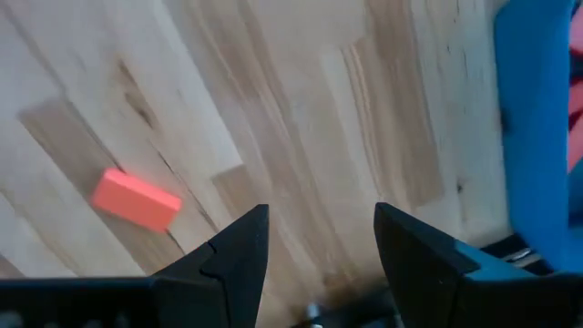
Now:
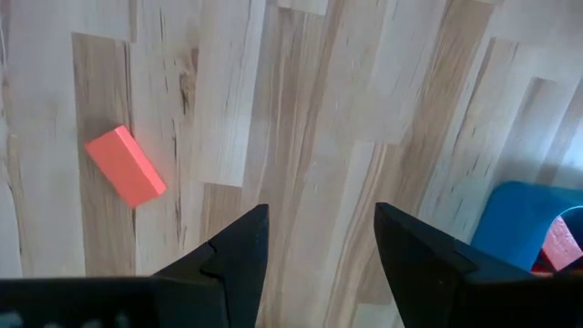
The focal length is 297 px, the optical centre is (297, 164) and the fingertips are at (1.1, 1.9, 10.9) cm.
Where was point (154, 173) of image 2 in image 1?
[162, 193]
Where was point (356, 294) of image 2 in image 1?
[408, 201]
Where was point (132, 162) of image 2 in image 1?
[136, 194]
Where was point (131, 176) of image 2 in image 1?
[144, 206]
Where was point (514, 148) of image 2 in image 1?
out of view
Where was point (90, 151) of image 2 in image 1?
[100, 204]
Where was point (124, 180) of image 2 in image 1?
[141, 213]
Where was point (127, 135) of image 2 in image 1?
[119, 174]
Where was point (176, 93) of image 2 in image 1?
[132, 114]
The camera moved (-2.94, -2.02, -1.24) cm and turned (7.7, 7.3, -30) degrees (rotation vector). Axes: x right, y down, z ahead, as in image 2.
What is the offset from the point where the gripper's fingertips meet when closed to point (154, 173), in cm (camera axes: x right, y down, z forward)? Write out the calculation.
Match in image 1: (162, 193)
Lens distortion: small
Corrected for the turn = (162, 193) rotated by (-7.7, -7.3, 30) degrees = (107, 148)
Parallax in x = 107 − 154 = -47 px
Pixels from centre = 107 − 297 = -190 px
Depth = (focal length × move right − pixels from centre × move ahead) / parallax = (297 × (-2.94) − (-190) × (-1.24)) / (-47) = (-873.18 − 235.6) / (-47) = -1108.78 / (-47) = 23.6 cm
Right of the camera = (x − centre x) × depth / focal length = (154 − 297) × 23.6 / 297 = -11.4 cm
Down from the camera = (y − centre y) × depth / focal length = (173 − 164) × 23.6 / 297 = 0.7 cm
Offset = (right, down, depth) − fingertips = (-11.4, 0.7, 23.6) − (1.1, 1.9, 10.9) = (-12.5, -1.2, 12.7) cm
Is that point where the fingertips would close? no
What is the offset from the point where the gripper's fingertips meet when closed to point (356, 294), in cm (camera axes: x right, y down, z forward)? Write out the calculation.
Match in image 1: (408, 201)
Lens distortion: small
Corrected for the turn = (408, 201) rotated by (-7.7, -7.3, 30) degrees = (328, 281)
Parallax in x = 328 − 356 = -28 px
Pixels from centre = 328 − 297 = 31 px
Depth = (focal length × move right − pixels from centre × move ahead) / parallax = (297 × (-2.94) − 31 × (-1.24)) / (-28) = (-873.18 − (-38.44)) / (-28) = -834.74 / (-28) = 29.8 cm
Right of the camera = (x − centre x) × depth / focal length = (356 − 297) × 29.8 / 297 = 5.9 cm
Down from the camera = (y − centre y) × depth / focal length = (294 − 164) × 29.8 / 297 = 13.0 cm
Offset = (right, down, depth) − fingertips = (5.9, 13.0, 29.8) − (1.1, 1.9, 10.9) = (4.8, 11.1, 18.9) cm
Is that point where the fingertips would close? no
